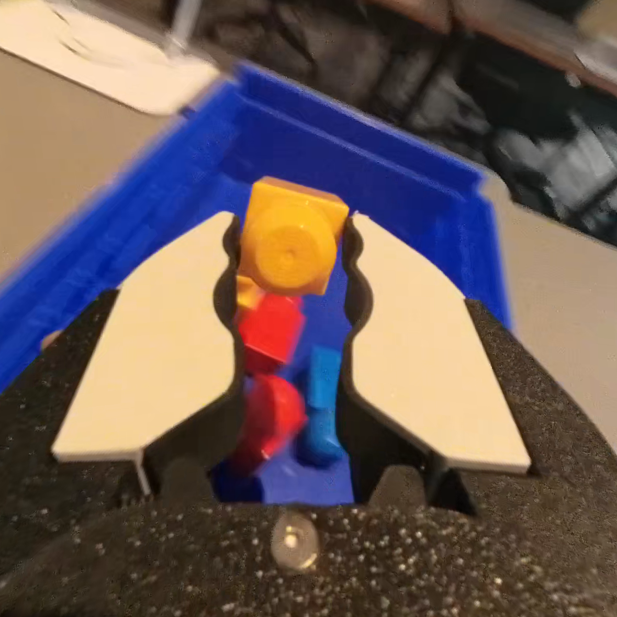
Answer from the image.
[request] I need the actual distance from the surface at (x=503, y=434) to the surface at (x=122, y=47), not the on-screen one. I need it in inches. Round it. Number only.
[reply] 20
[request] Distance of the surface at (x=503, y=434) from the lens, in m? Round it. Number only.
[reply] 0.07
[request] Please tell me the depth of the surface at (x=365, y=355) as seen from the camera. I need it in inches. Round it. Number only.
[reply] 3
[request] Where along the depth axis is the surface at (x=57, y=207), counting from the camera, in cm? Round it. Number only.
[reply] 29
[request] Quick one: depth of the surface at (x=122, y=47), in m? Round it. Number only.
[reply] 0.41
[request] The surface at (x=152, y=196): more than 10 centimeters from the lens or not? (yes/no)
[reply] yes
